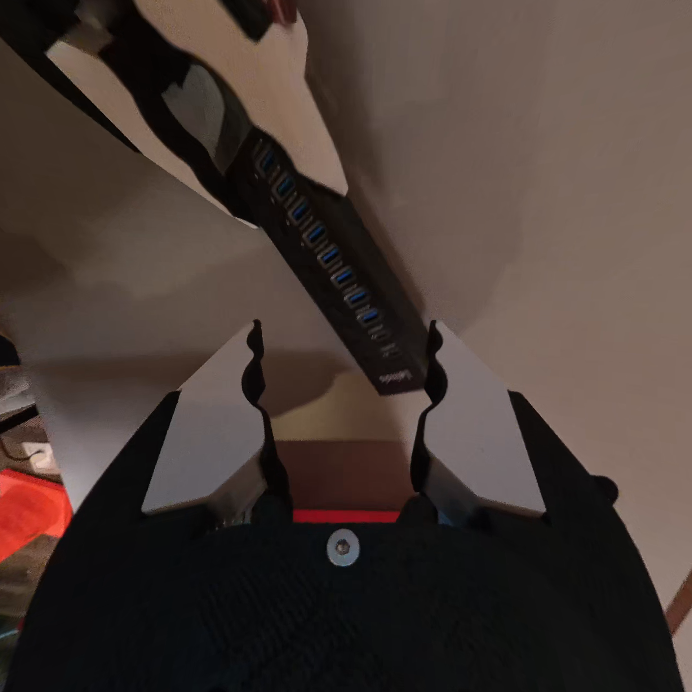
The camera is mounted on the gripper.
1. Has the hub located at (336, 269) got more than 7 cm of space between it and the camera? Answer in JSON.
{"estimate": true}
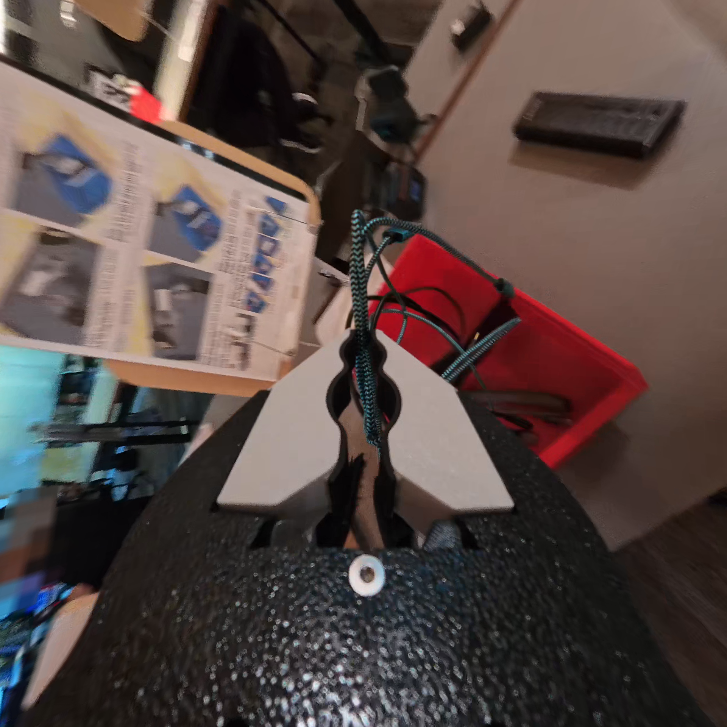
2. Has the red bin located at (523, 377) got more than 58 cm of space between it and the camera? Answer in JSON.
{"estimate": false}
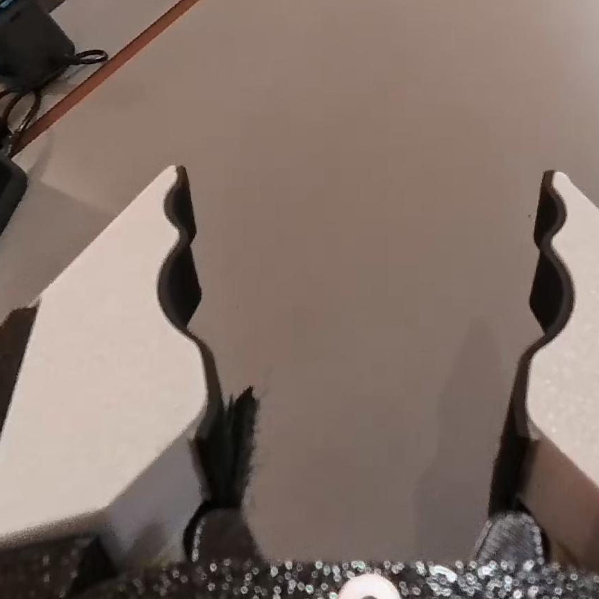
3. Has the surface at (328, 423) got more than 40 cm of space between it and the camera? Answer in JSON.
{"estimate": false}
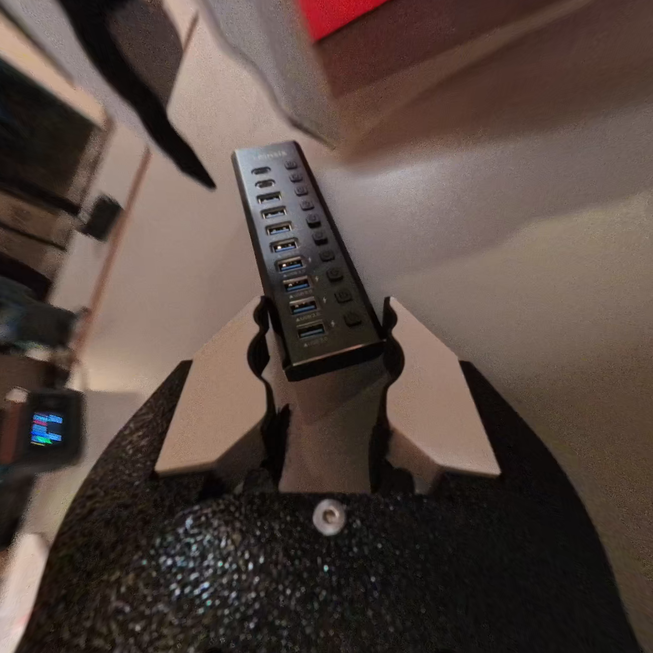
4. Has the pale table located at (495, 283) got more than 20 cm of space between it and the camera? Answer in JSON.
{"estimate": false}
